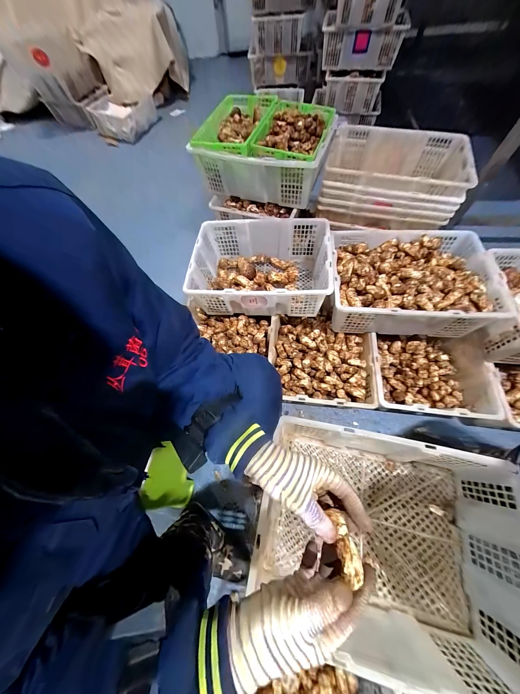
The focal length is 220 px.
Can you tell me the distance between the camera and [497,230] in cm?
109.9

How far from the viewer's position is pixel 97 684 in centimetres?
21.4

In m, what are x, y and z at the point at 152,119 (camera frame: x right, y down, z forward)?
(-0.875, -1.852, 1.809)

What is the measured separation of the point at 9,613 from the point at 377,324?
829 millimetres

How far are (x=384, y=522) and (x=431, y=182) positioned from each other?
1.04 meters

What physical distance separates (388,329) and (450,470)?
16.55 inches

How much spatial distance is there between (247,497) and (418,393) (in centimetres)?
71.0

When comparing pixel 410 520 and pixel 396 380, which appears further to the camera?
pixel 396 380

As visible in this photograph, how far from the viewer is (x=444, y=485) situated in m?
0.56

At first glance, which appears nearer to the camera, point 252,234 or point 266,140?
point 266,140

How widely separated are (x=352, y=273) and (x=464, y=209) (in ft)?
2.54

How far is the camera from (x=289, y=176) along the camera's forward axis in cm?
73.9

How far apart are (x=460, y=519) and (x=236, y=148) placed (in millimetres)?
1192

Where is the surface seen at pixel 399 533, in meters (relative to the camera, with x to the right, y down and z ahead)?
(0.336, 0.450, 0.536)

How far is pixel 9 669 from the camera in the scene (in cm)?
16.6

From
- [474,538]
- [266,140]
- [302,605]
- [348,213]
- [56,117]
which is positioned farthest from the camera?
[56,117]

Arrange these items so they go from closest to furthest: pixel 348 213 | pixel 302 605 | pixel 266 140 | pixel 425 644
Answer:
1. pixel 302 605
2. pixel 425 644
3. pixel 266 140
4. pixel 348 213

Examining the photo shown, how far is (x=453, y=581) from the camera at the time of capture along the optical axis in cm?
49.0

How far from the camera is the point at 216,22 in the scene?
1281 millimetres

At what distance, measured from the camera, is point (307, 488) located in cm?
26.4

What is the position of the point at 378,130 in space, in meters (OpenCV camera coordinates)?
(0.492, -0.901, 0.927)

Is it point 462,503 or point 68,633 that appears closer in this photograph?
point 68,633

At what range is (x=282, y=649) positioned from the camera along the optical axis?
0.21 m
